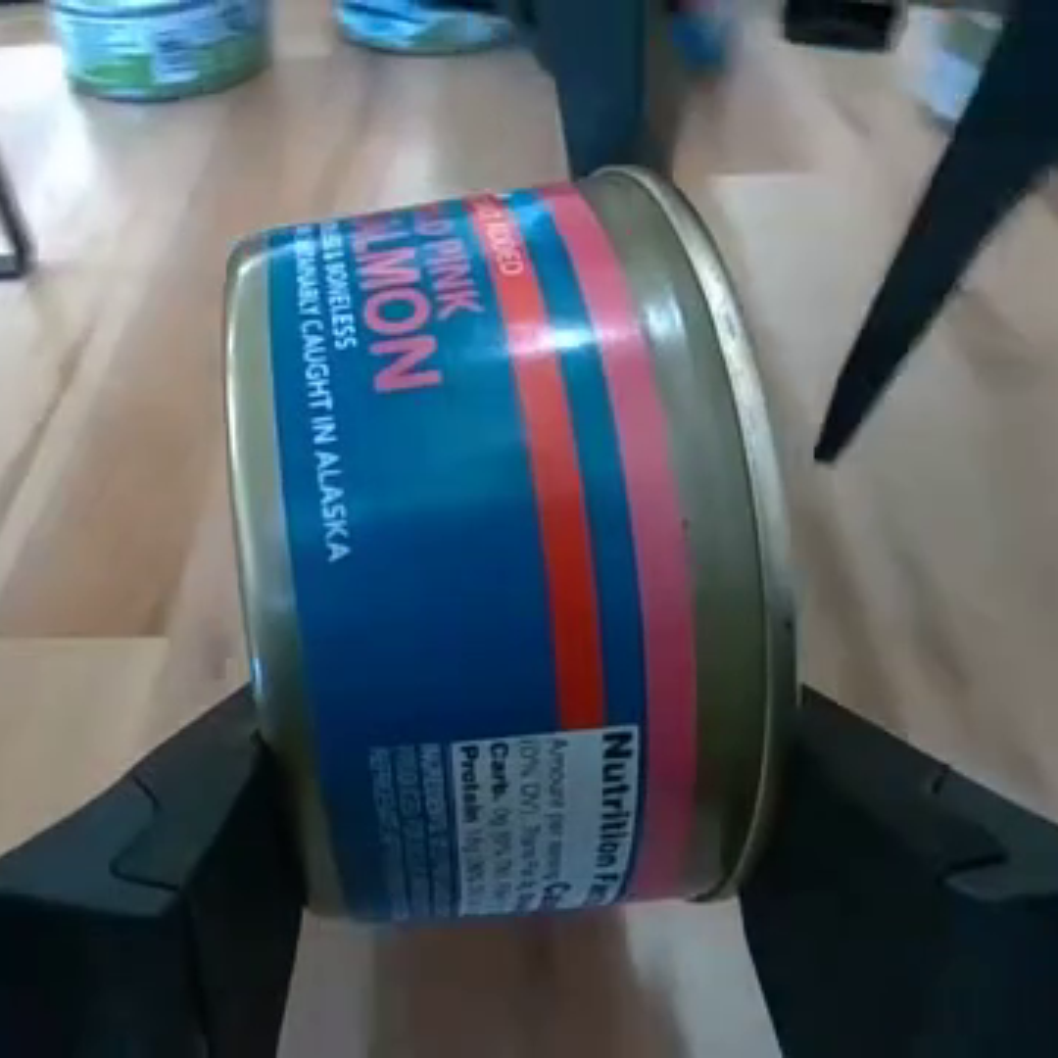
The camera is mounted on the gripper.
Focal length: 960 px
The salmon tin is approximately 4.5 centimetres in width.
The scene depth at the salmon tin is 7.6 centimetres.
The overall length of the salmon tin works out to 6.9 centimetres.
